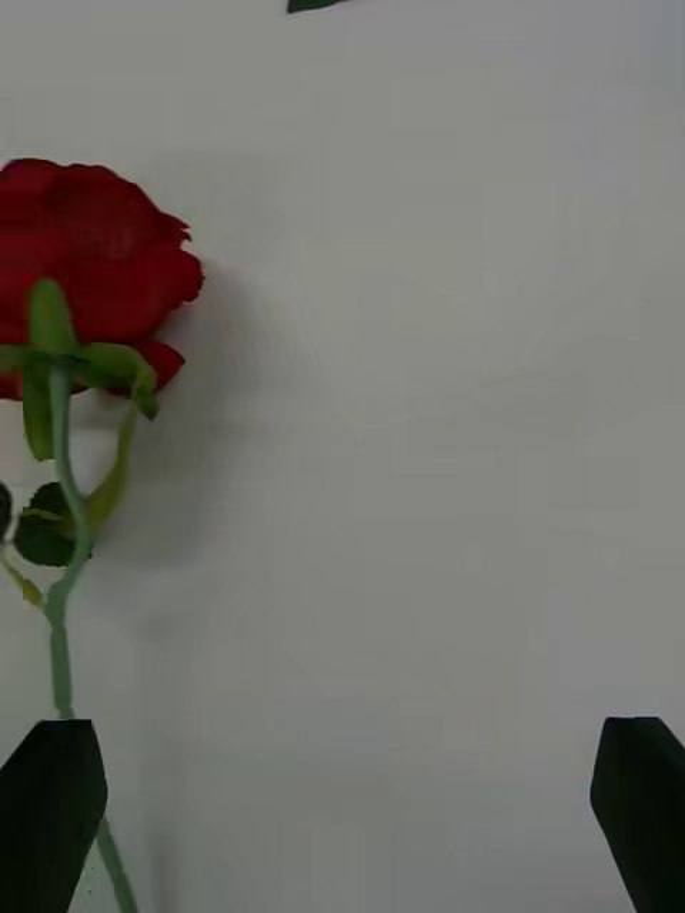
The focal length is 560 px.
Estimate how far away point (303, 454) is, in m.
0.225
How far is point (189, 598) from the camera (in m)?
0.225
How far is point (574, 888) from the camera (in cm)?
20.1
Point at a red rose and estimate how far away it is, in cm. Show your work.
Position in the image: (114, 261)
Edge pixels: (77, 331), (113, 172)
Span in the image = sqrt((113 - 77)^2 + (331 - 172)^2) = 163 px
True span ≈ 5.4 cm
Depth = focal length * true span / span in the image = 560 * 5.4 / 163 = 18.6 cm
